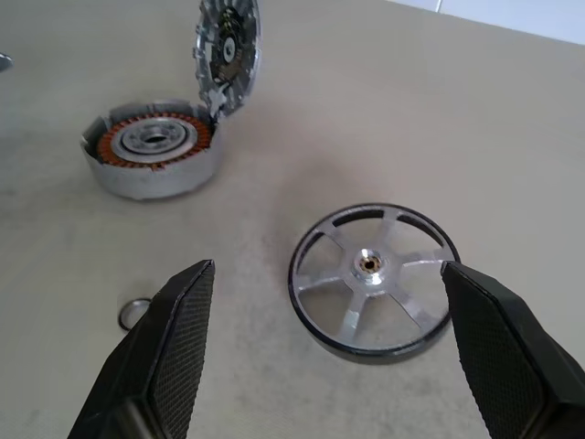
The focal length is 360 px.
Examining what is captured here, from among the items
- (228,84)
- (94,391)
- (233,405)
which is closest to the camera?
(94,391)

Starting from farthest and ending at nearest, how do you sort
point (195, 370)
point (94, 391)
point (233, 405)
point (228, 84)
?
point (228, 84) → point (233, 405) → point (195, 370) → point (94, 391)

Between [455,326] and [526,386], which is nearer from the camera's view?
[526,386]

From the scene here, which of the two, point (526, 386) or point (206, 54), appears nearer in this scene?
point (526, 386)

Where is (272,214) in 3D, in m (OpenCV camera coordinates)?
(-0.010, -0.002, 0.224)

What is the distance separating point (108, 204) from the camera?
224 mm

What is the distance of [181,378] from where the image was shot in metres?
0.073

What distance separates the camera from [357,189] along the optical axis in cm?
24.6

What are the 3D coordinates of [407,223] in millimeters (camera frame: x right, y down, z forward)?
(63, 3, 193)

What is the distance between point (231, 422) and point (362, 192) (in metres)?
0.161

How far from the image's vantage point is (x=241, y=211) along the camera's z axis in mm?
224

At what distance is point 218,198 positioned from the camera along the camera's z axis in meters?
0.234

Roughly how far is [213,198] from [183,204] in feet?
0.063

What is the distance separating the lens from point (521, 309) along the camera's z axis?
75 millimetres

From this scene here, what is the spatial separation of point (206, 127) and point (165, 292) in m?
0.202

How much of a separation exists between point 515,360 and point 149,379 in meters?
0.068

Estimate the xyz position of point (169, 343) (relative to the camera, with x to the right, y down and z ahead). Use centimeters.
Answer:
(-2.3, 2.4, 6.9)

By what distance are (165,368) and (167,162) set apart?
0.184m

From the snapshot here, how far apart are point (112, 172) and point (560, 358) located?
22.8 centimetres

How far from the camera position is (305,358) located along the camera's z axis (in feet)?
0.505

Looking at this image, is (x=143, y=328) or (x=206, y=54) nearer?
(x=143, y=328)

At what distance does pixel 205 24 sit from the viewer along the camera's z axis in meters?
0.248

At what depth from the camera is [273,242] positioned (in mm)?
205
